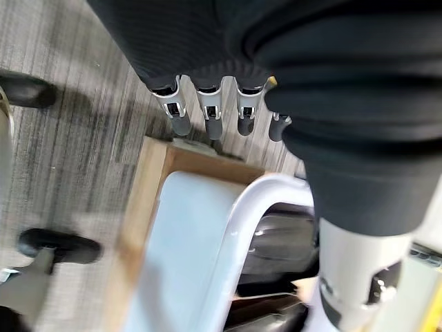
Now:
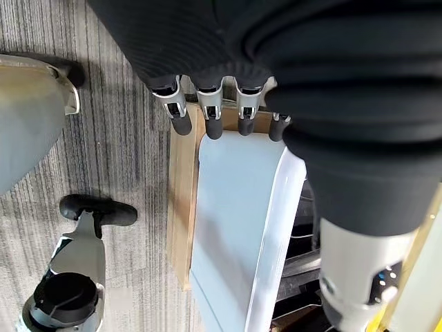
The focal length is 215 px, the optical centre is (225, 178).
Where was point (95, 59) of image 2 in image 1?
[73, 86]
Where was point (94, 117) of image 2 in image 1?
[55, 141]
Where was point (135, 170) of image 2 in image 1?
[87, 201]
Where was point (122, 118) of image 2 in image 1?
[87, 146]
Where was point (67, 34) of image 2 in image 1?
[49, 60]
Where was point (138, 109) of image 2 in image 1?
[107, 140]
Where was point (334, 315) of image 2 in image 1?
on the gripper
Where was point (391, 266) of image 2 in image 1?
on the gripper
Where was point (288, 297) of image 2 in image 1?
out of view
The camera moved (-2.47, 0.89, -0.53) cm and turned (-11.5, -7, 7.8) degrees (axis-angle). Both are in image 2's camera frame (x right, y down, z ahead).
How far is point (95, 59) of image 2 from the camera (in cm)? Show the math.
Match in image 1: (73, 86)
Lens distortion: small
With the camera's turn undone = (73, 86) rotated by (11.5, 7, -7.8) degrees = (83, 61)
Parallax in x = 83 − 95 = -12 px
Pixels from centre = 83 − 225 = -142 px
Depth = (focal length × move right − pixels from centre × move ahead) / parallax = (215 × (-2.47) − (-142) × (-0.53)) / (-12) = (-531.05 − 75.26) / (-12) = -606.31 / (-12) = 50.5 cm
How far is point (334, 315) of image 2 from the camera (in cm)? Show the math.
Match in image 1: it moves with the camera, so can't triangulate
Depth by eye ≈ 7.8 cm
